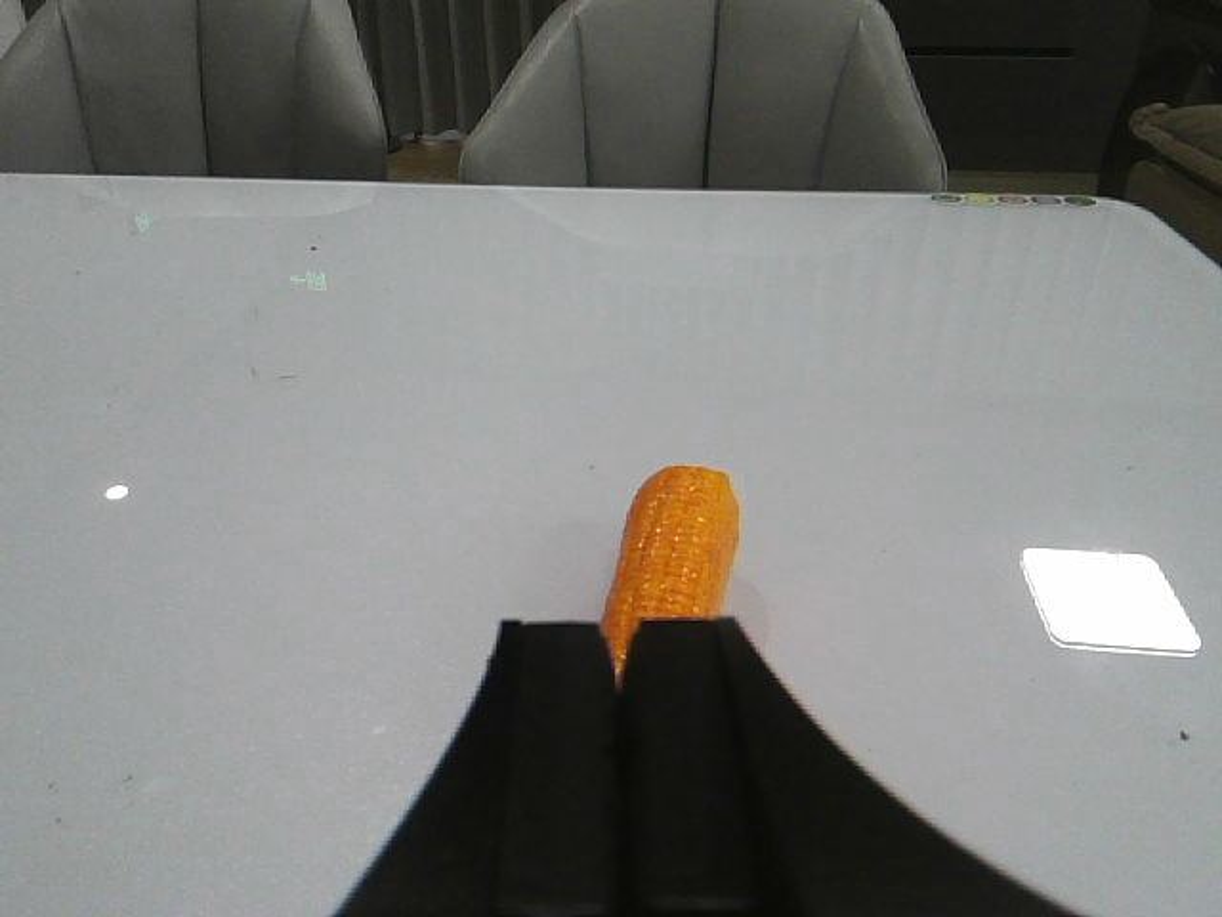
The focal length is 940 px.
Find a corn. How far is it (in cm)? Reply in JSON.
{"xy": [680, 530], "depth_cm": 34.0}
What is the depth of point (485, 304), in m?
0.629
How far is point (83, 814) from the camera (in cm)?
29.2
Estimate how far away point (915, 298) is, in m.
0.633
